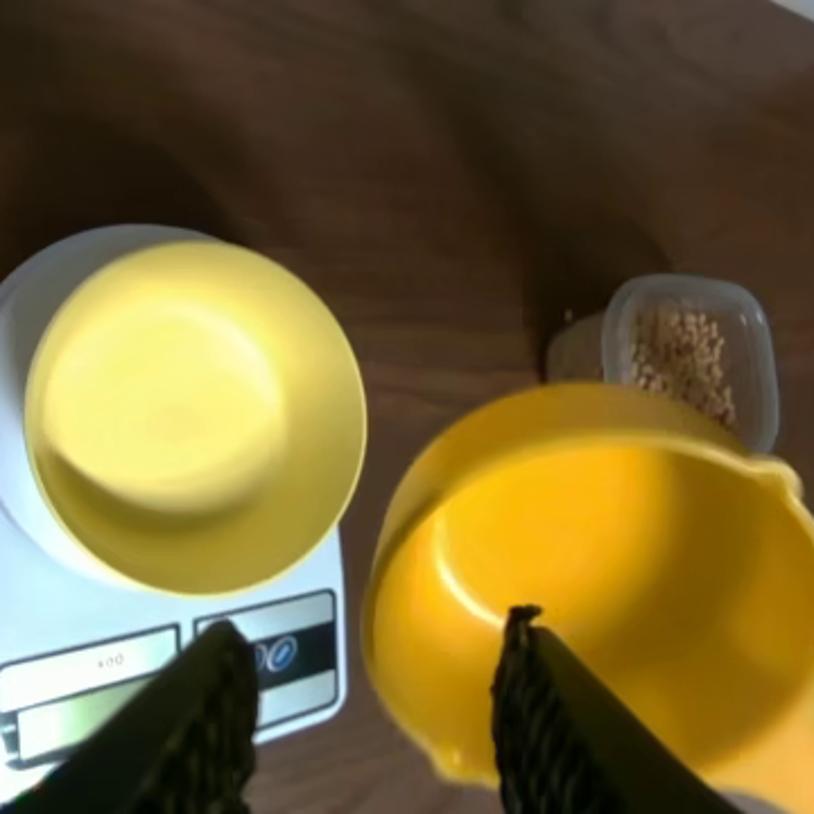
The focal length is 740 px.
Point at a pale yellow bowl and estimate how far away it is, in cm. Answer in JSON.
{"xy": [193, 385], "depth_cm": 28.5}
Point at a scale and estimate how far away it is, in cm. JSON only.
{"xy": [73, 634], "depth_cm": 27.0}
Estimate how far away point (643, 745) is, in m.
0.064
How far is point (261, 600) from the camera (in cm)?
31.5
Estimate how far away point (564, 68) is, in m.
0.500
